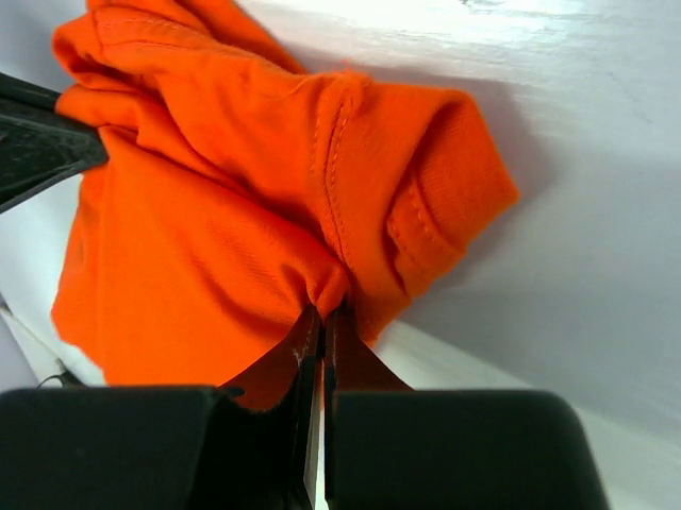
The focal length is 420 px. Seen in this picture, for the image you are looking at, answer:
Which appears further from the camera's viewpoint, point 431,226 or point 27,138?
point 27,138

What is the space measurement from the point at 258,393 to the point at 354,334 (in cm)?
4.2

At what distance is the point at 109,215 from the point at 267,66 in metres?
0.099

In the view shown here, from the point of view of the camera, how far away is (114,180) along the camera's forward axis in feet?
0.557

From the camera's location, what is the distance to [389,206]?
4.60 inches

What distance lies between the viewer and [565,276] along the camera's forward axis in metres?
0.108

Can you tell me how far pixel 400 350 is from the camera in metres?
0.159

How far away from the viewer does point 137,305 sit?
0.178m

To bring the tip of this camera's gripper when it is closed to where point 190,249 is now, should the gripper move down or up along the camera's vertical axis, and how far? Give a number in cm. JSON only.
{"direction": "up", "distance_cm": 2.2}

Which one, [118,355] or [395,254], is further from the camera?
[118,355]

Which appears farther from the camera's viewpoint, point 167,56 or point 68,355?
point 68,355

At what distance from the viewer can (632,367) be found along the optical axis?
0.356ft

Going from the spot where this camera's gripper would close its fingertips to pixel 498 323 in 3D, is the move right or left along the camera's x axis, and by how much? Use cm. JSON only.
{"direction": "right", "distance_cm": 5.2}

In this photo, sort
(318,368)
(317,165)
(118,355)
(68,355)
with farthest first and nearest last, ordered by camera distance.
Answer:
(68,355) → (118,355) → (317,165) → (318,368)

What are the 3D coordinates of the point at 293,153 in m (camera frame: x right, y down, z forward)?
(-0.015, -0.032, 0.127)

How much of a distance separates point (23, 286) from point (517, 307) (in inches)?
23.21

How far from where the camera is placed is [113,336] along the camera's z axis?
0.190m

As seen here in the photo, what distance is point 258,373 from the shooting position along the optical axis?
86 mm

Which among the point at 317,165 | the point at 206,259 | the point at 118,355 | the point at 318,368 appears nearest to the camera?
the point at 318,368

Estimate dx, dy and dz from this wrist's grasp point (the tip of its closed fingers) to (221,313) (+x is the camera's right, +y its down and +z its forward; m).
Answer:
(-0.039, 0.001, 0.004)

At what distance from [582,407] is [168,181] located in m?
0.153

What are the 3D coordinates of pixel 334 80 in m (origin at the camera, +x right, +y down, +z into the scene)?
(-0.002, -0.047, 0.112)

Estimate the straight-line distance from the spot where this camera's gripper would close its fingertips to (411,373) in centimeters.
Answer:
4.2

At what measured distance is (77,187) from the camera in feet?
0.885

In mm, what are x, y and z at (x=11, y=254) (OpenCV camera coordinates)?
(-376, -4, 472)

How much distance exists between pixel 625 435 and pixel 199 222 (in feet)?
0.485

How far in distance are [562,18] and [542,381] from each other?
3.86 inches
